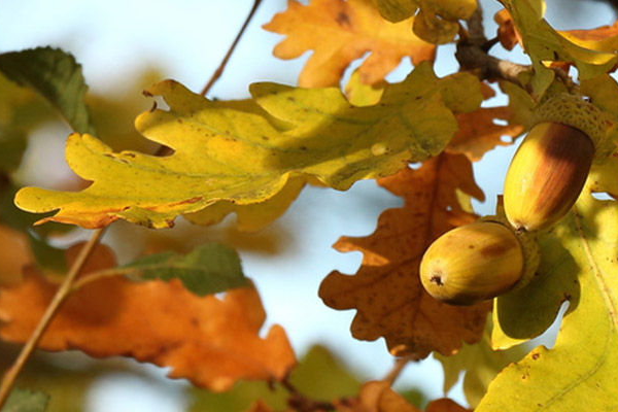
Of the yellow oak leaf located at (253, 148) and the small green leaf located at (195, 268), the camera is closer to the yellow oak leaf.
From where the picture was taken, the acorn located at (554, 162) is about 0.27 m away.
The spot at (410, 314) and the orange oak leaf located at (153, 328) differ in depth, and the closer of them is the spot at (410, 314).
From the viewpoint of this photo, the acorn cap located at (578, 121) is 0.27 m away.
